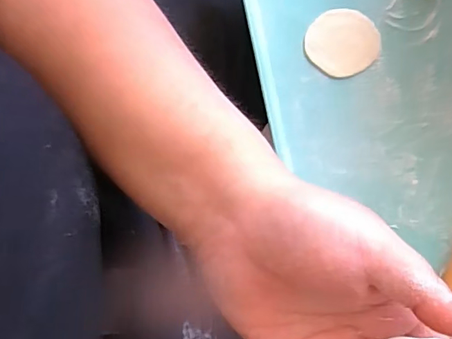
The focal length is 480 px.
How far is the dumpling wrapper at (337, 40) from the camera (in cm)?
40.5
